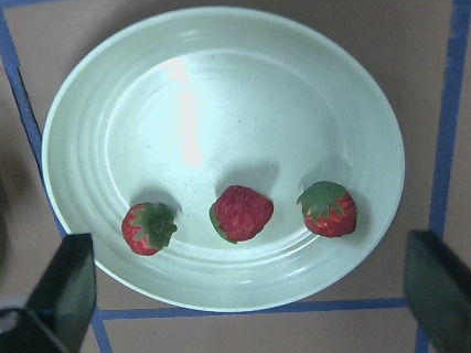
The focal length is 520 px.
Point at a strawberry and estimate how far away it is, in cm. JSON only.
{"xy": [148, 224], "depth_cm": 29.6}
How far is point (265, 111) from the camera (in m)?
0.282
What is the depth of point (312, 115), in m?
0.280
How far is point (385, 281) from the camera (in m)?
0.348
